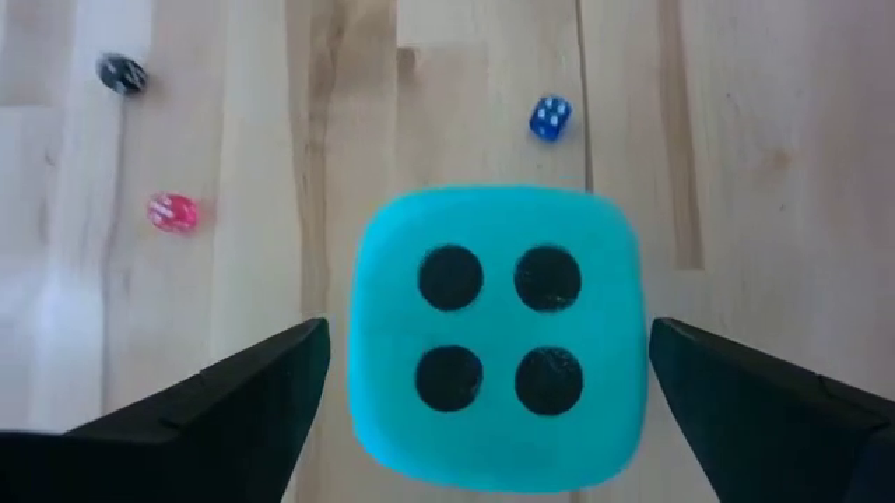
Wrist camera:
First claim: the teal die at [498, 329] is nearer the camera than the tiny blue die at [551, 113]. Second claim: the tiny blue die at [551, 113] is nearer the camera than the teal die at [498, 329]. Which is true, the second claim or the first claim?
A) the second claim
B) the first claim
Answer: B
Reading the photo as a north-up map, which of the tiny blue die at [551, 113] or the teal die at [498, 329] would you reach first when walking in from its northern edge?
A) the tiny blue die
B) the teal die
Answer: A
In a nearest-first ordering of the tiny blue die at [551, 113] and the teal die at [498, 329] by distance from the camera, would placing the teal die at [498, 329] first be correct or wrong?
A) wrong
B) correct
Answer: B
